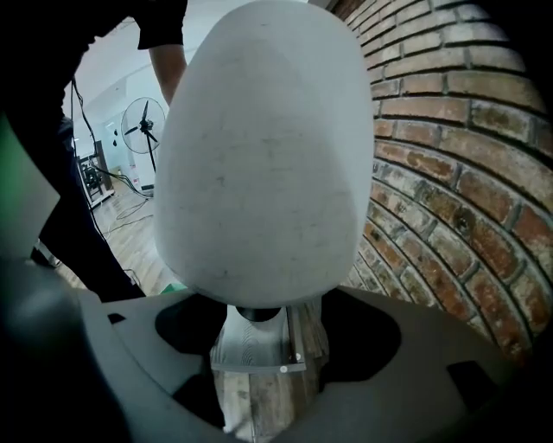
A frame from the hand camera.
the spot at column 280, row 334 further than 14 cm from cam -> Yes.
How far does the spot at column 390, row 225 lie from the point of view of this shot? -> Somewhere near 27.8 cm.
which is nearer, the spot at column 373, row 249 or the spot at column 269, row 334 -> The spot at column 269, row 334, by the look of it.
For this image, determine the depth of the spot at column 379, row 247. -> About 31.1 cm.
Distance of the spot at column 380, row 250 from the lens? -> The camera is 30.8 cm from the spot at column 380, row 250.
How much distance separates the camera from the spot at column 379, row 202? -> Somewhere near 31.1 cm.
